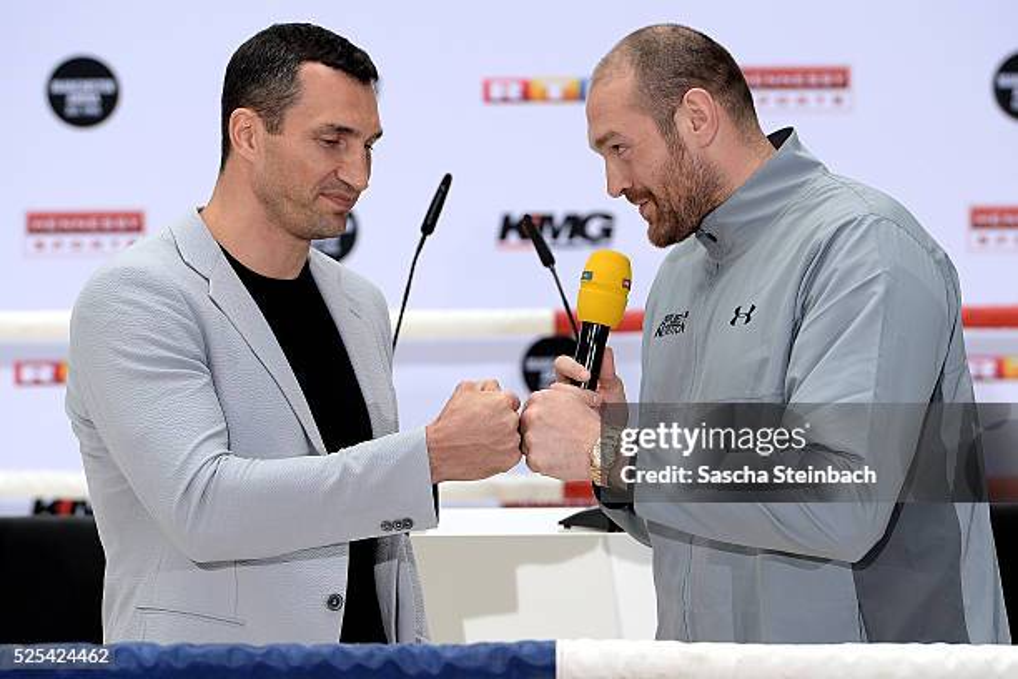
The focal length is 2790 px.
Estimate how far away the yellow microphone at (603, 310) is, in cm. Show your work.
Edge pixels: (614, 250), (581, 387)
Actual size across the line of sight ≈ 16.1 cm
Apparent size = √((614 - 581)² + (387 - 250)²) = 141 px
Depth = focal length · actual size / apparent size = 2790 · 16.1 / 141 = 318.6 cm
